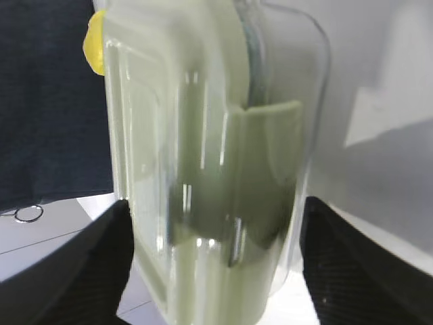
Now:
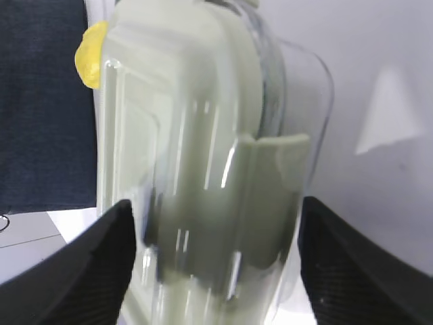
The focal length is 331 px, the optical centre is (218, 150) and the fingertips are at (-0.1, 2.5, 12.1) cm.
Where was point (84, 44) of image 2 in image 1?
[89, 32]
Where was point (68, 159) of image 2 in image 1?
[88, 147]
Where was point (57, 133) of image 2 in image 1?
[76, 123]
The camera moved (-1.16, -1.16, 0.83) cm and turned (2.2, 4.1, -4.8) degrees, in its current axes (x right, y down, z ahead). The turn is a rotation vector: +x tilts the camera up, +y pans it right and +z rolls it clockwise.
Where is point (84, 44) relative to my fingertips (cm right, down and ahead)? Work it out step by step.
Same point in image 1: (89, 32)
Lens distortion: small, but the point shifts too little to triangulate reliably
Estimated depth ~ 24.0 cm
Right of the camera = (x - centre x) * depth / focal length = (84 - 218) * 24.0 / 331 = -9.7 cm
Down from the camera = (y - centre y) * depth / focal length = (44 - 150) * 24.0 / 331 = -7.7 cm
From the fingertips = (right, down, depth) - fingertips = (-9.7, -7.7, 24.0) - (-0.1, 2.5, 12.1) = (-9.6, -10.2, 11.9) cm
Between the fingers? no
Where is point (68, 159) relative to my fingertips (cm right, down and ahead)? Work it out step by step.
Same point in image 1: (88, 147)
Lens distortion: small
Corrected for the turn = (88, 147) rotated by (-2.2, -4.1, 4.8) degrees = (60, 148)
Parallax in y = 148 - 159 = -11 px
Pixels from centre = 148 - 150 = -2 px
Depth = (focal length * move down - pixels from centre * move ahead) / parallax = (331 * (-1.16) - (-2) * 0.83) / (-11) = (-383.96 - (-1.66)) / (-11) = -382.3 / (-11) = 34.8 cm
Right of the camera ~ -15.5 cm
Down from the camera ~ 1.0 cm
From the fingertips = (right, down, depth) - fingertips = (-15.5, 1.0, 34.8) - (-0.1, 2.5, 12.1) = (-15.4, -1.5, 22.7) cm
Between the fingers? no
